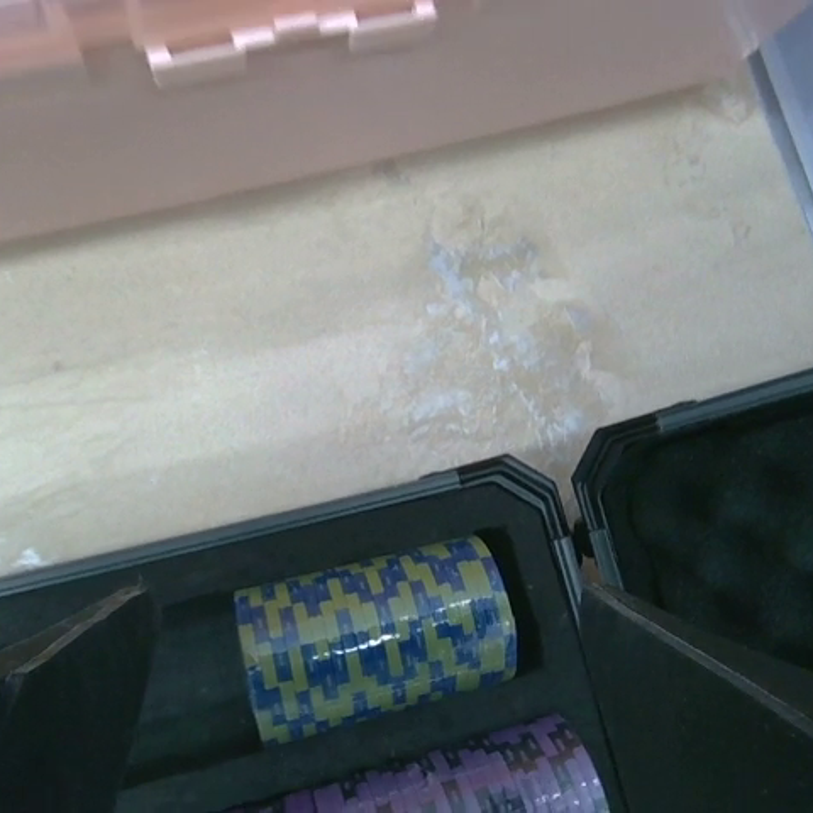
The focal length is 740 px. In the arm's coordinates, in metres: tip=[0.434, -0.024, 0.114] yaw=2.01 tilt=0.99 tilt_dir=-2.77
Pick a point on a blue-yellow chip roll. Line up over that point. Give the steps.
Blue-yellow chip roll: at (375, 636)
Going straight down, the gripper lands at: (353, 599)
Offset right in the image ≈ 0.005 m
Offset up in the image ≈ -0.009 m
Image right, in the arm's axes = (cos(yaw), sin(yaw)) = (cos(2.01), sin(2.01)) = (-0.425, 0.905)
Image up, in the arm's axes = (-sin(yaw), cos(yaw)) = (-0.905, -0.425)
Move = offset right · image right + offset up · image up = 0.005 · (-0.425, 0.905) + (-0.009) · (-0.905, -0.425) = (0.006, 0.008) m
New position = tip + move = (0.434, -0.024) + (0.006, 0.008) = (0.440, -0.016) m
Length of the move = √(0.006² + 0.008²) = 0.010 m
Lined up before the move (within 0.02 m)? 0.010 < 0.02, so yes
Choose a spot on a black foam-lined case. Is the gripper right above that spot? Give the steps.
Black foam-lined case: at (803, 627)
Going straight down, the gripper lands at: (353, 599)
Offset right in the image ≈ 0.117 m
Offset up in the image ≈ -0.008 m
Image right, in the arm's axes = (cos(yaw), sin(yaw)) = (cos(2.01), sin(2.01)) = (-0.425, 0.905)
Image up, in the arm's axes = (-sin(yaw), cos(yaw)) = (-0.905, -0.425)
Move = offset right · image right + offset up · image up = 0.117 · (-0.425, 0.905) + (-0.008) · (-0.905, -0.425) = (-0.042, 0.109) m
New position = tip + move = (0.434, -0.024) + (-0.042, 0.109) = (0.392, 0.085) m
Length of the move = √((-0.042)² + 0.109²) = 0.117 m
Lined up (within 0.02 m)? 0.117 ≥ 0.02, so no
